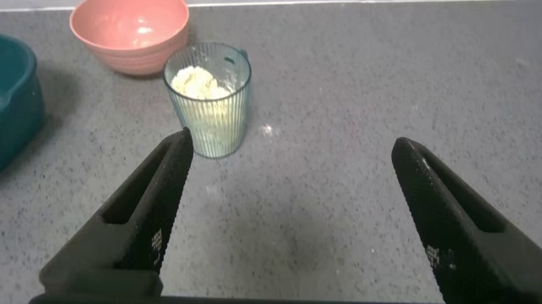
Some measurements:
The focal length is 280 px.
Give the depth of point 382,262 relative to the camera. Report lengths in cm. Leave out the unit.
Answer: 28.5
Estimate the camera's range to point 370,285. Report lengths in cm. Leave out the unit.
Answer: 27.2
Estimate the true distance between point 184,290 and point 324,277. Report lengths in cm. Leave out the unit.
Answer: 13.6
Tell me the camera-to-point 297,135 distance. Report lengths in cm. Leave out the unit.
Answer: 36.7
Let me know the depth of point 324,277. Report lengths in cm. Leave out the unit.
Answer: 27.3
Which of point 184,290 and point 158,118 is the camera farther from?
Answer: point 158,118
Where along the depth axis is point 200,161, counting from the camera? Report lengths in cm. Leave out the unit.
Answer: 33.3
